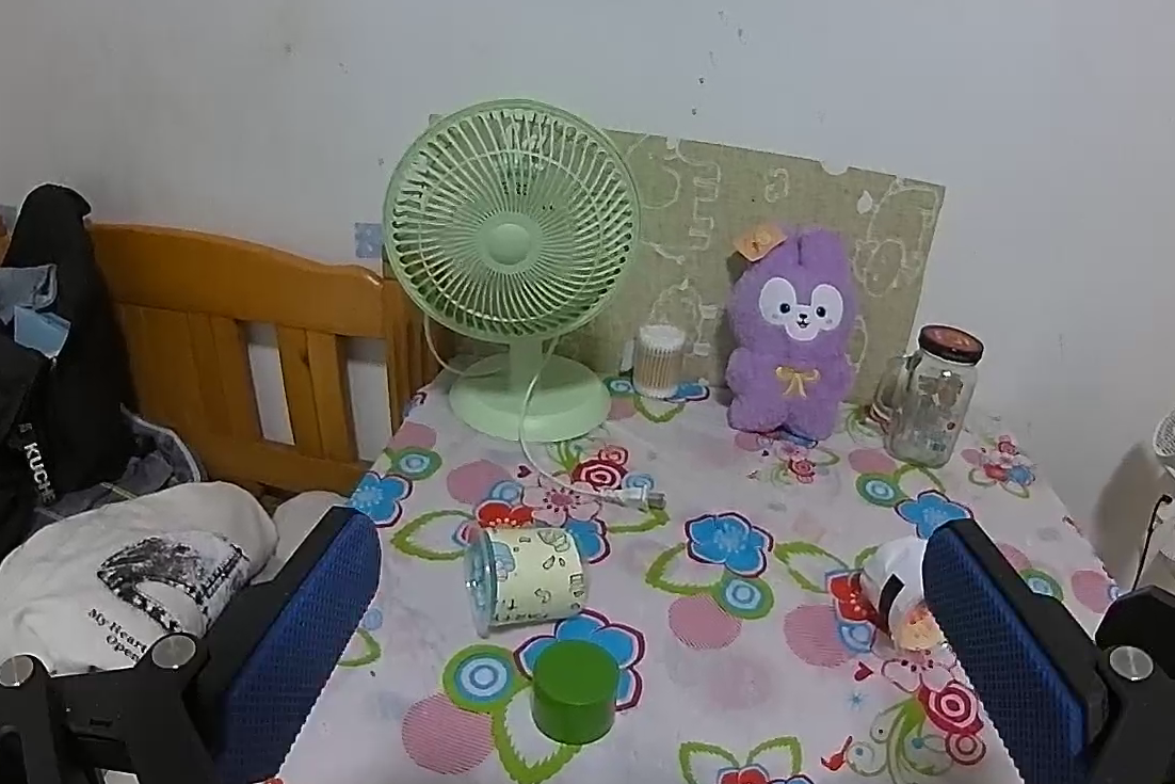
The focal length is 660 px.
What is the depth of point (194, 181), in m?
0.716
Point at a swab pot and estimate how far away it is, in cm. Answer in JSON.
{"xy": [659, 363], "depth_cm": 74.2}
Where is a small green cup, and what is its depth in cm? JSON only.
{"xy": [575, 688], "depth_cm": 32.7}
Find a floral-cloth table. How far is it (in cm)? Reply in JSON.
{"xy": [747, 649], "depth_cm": 41.9}
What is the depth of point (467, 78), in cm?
67.4
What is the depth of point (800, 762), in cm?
32.9
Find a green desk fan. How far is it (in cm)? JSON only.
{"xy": [513, 265], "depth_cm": 52.5}
